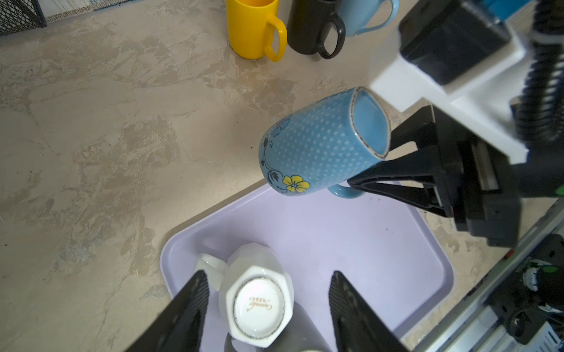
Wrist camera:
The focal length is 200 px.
Q1. Cropping in from just one edge, from which edge, bottom or top, would the white faceted mug at (x=251, y=281) survive longer than the light blue mug at (x=330, y=141)?
A1. top

Q2. Cutting away the image from the bottom up, is the light blue mug at (x=330, y=141) gone before the yellow mug at (x=253, y=21)?
A2. yes

Q3. With view-space z negative in front of the camera, would the white faceted mug at (x=251, y=281) or the black mug at (x=314, y=15) have a z of smaller magnitude? Answer the black mug at (x=314, y=15) or the white faceted mug at (x=251, y=281).
A3. the white faceted mug

Q4. If the image is revealed gradually from the bottom up, which of the yellow mug at (x=253, y=21) or the white faceted mug at (x=251, y=281) appears first?
A4. the white faceted mug

